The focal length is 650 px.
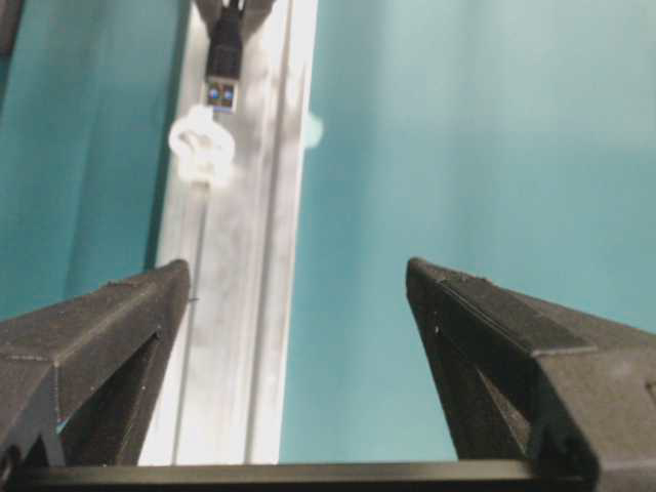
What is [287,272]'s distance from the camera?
28.1 centimetres

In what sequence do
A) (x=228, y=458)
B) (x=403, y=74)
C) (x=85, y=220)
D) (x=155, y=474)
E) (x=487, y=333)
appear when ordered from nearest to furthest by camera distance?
(x=155, y=474)
(x=487, y=333)
(x=228, y=458)
(x=85, y=220)
(x=403, y=74)

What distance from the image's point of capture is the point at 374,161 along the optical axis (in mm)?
327

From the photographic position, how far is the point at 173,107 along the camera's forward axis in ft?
1.049

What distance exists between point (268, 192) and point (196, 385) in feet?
0.289

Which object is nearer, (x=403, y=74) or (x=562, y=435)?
(x=562, y=435)

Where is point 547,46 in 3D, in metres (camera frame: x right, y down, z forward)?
(0.126, -0.106, 0.353)

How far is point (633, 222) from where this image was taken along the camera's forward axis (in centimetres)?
33.5

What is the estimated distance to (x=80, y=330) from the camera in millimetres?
95

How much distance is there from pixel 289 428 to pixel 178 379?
0.059 meters

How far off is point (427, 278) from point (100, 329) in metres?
0.068

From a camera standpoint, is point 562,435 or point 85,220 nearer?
point 562,435

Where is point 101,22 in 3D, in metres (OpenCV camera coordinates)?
(-0.107, -0.110, 0.326)

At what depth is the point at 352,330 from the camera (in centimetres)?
30.7

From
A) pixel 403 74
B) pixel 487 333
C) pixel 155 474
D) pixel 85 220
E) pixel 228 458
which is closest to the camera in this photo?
pixel 155 474

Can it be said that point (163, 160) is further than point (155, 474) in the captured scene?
Yes

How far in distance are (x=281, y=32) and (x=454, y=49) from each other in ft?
0.319

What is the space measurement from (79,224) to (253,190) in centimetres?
8.5

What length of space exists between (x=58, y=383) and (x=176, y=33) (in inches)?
10.86

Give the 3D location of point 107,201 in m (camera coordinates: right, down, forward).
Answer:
(-0.098, -0.019, 0.306)

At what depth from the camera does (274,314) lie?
0.910 feet

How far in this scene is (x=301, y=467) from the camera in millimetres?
75

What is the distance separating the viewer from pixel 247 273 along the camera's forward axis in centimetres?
28.0
